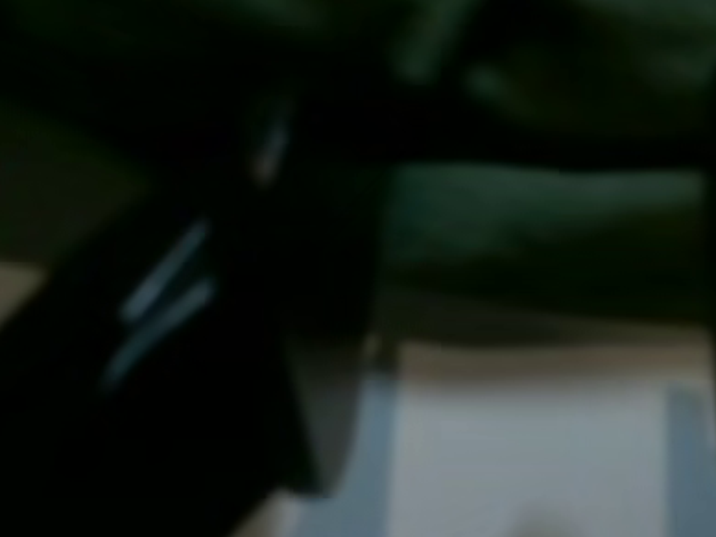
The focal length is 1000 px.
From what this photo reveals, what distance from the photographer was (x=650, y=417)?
13.9 centimetres

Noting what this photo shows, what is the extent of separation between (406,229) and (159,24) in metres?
0.04

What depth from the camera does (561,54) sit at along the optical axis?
12.5cm

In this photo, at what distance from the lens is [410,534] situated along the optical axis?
13.1 centimetres

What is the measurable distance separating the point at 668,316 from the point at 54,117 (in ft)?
0.28

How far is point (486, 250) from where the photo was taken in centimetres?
13.0

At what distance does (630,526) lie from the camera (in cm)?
13.4

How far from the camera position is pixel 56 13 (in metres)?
0.11

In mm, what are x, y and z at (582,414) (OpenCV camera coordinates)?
(31, 20, 138)

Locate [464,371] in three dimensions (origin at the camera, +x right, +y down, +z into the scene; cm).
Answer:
(1.5, 1.4, 13.7)

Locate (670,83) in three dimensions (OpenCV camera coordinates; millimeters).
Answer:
(40, -23, 122)

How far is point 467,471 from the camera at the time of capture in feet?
0.44

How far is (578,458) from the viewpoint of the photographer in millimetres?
136

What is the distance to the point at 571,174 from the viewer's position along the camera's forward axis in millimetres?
129
